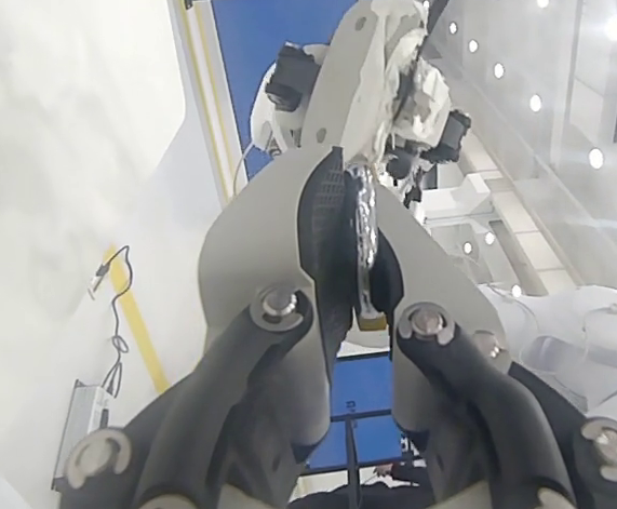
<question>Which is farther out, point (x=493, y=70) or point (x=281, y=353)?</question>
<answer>Point (x=493, y=70).</answer>
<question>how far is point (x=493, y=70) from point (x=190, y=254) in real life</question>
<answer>5.11 m.</answer>
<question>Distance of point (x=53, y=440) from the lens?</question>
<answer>1.47 m.</answer>
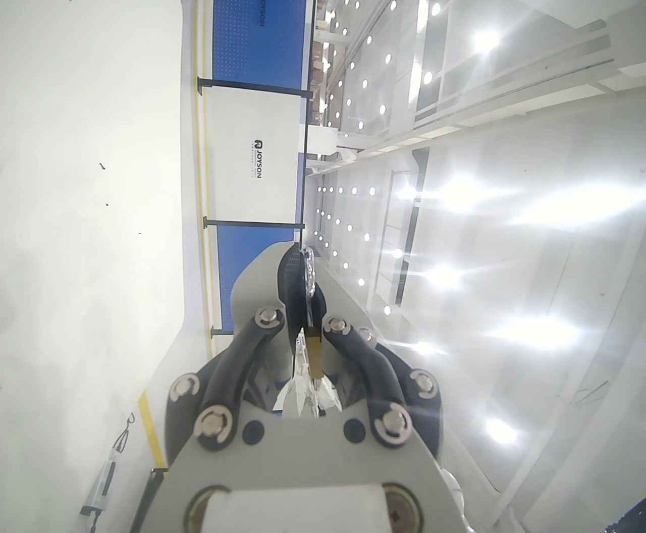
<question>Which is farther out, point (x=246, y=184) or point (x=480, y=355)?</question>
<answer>Point (x=480, y=355).</answer>
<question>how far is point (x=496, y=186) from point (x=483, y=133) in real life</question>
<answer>0.93 m.</answer>
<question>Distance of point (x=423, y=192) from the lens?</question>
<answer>4.79 m.</answer>
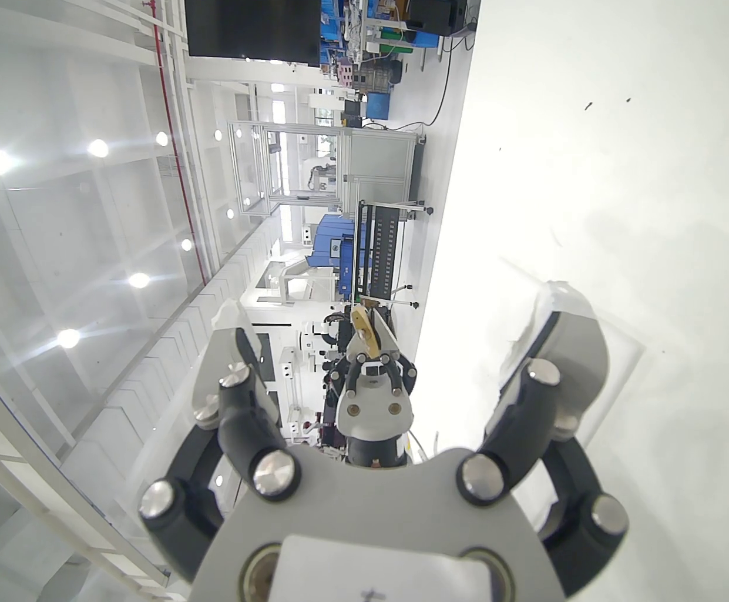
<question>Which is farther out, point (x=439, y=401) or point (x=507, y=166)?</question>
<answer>Point (x=439, y=401).</answer>
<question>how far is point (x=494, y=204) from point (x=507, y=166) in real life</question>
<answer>0.05 m.</answer>
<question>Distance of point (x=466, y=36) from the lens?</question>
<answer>1.83 m.</answer>
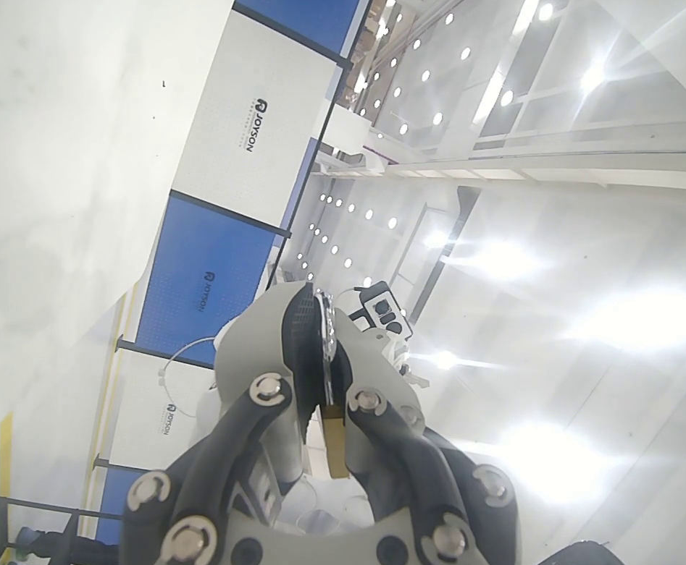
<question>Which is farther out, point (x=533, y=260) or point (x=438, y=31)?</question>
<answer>Point (x=438, y=31).</answer>
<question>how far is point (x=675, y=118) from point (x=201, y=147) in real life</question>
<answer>4.83 m.</answer>
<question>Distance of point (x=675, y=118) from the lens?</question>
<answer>3.69 m.</answer>
